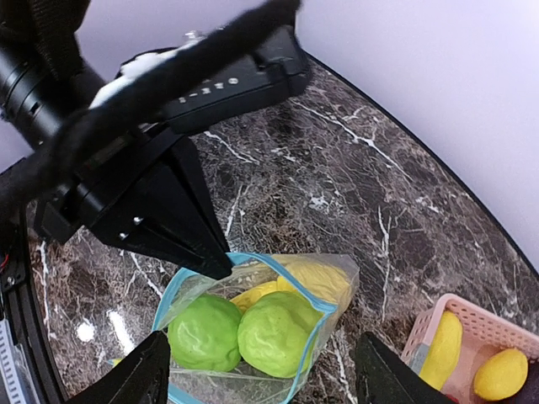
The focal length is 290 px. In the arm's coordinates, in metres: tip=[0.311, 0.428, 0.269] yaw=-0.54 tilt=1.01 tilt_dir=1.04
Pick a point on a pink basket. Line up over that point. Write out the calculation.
Pink basket: at (489, 334)
Going straight down, the gripper lands at: (264, 356)
Error right in the picture: about 0.290 m
Error up in the picture: about -0.009 m (measured in the arm's xy plane; from this camera angle, the point appears above the landing spot)
Picture right, in the arm's axes = (cos(yaw), sin(yaw)) = (cos(-0.54), sin(-0.54)) = (0.858, -0.514)
Picture up, in the arm's axes = (-sin(yaw), cos(yaw)) = (0.514, 0.858)
Move = error right * picture right + error up * picture up = 0.290 * (0.858, -0.514) + (-0.009) * (0.514, 0.858) = (0.244, -0.157) m
Target = tip + move = (0.311, 0.428) + (0.244, -0.157) = (0.555, 0.271) m
Distance to move = sqrt(0.244^2 + (-0.157)^2) = 0.290 m
Lined up already (within 0.02 m)? 0.290 >= 0.02, so no
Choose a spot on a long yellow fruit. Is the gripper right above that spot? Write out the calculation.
Long yellow fruit: at (444, 353)
Going straight down, the gripper lands at: (264, 356)
Error right in the picture: about 0.190 m
Error up in the picture: about -0.016 m
Picture right, in the arm's axes = (cos(yaw), sin(yaw)) = (cos(-0.54), sin(-0.54)) = (0.858, -0.514)
Picture up, in the arm's axes = (-sin(yaw), cos(yaw)) = (0.514, 0.858)
Move = error right * picture right + error up * picture up = 0.190 * (0.858, -0.514) + (-0.016) * (0.514, 0.858) = (0.155, -0.111) m
Target = tip + move = (0.311, 0.428) + (0.155, -0.111) = (0.466, 0.317) m
Distance to move = sqrt(0.155^2 + (-0.111)^2) = 0.191 m
Lined up (within 0.02 m)? 0.191 >= 0.02, so no
